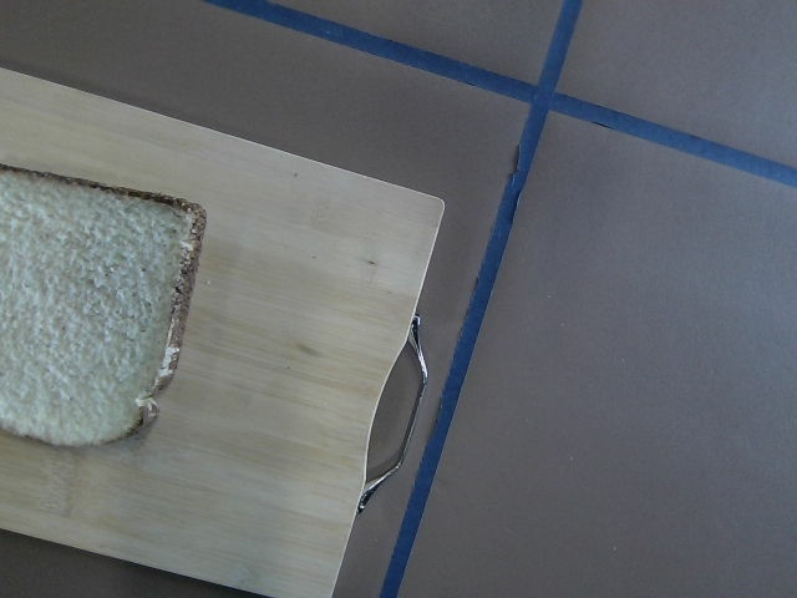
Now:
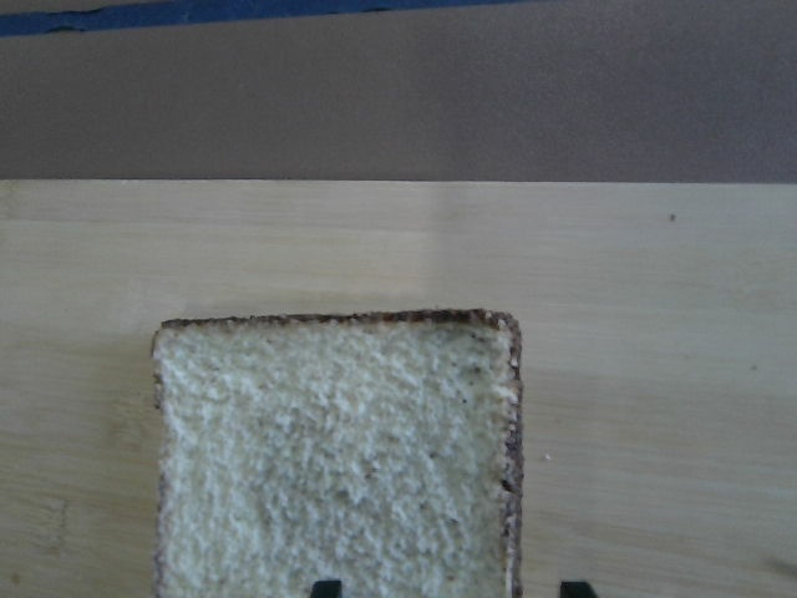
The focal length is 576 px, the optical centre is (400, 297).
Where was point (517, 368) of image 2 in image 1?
[197, 234]
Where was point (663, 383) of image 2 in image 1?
[272, 256]
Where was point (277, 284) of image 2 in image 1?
[69, 157]
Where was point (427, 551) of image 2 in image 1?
[132, 316]
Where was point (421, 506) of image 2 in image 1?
[133, 294]
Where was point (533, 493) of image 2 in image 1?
[197, 299]
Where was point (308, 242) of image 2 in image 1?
[93, 136]
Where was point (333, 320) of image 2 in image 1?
[98, 187]
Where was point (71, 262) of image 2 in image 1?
out of view
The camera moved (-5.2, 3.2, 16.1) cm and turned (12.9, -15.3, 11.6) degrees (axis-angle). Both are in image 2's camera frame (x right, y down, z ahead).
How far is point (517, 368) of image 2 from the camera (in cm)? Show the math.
Match in image 1: (197, 234)
Lens distortion: small
With the camera's turn undone = (197, 234) rotated by (-12.9, 15.3, -11.6) degrees = (362, 389)
Parallax in x = 362 − 517 = -155 px
Pixels from centre = 362 − 400 = -38 px
Depth = (focal length × move right − pixels from centre × move ahead) / parallax = (576 × (-5.2) − (-38) × 16.1) / (-155) = (-2995.2 − (-611.8)) / (-155) = -2383.4 / (-155) = 15.4 cm
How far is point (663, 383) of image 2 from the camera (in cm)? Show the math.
Match in image 1: (272, 256)
Lens distortion: small
With the camera's turn undone = (272, 256) rotated by (-12.9, 15.3, -11.6) degrees = (435, 397)
Parallax in x = 435 − 663 = -228 px
Pixels from centre = 435 − 400 = 35 px
Depth = (focal length × move right − pixels from centre × move ahead) / parallax = (576 × (-5.2) − 35 × 16.1) / (-228) = (-2995.2 − 563.5) / (-228) = -3558.7 / (-228) = 15.6 cm
